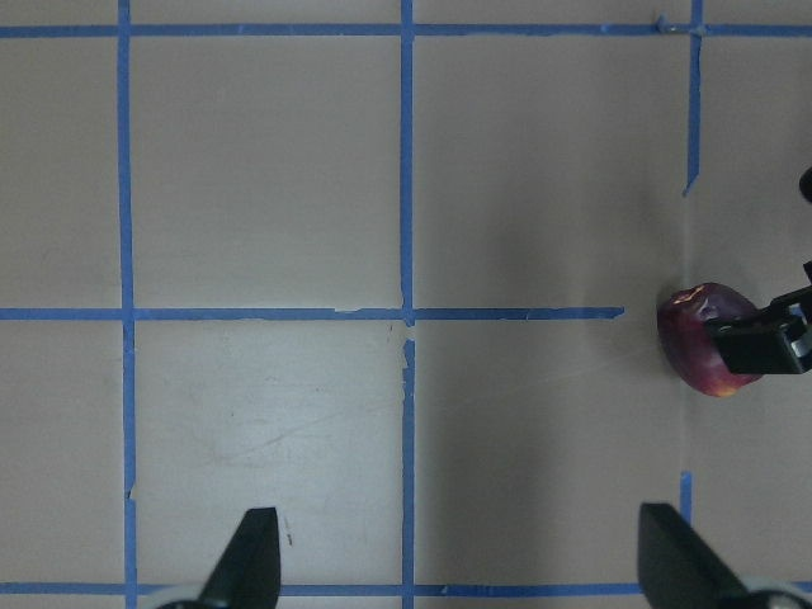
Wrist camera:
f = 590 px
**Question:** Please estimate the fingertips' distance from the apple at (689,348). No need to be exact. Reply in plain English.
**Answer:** My estimate: 357 millimetres.

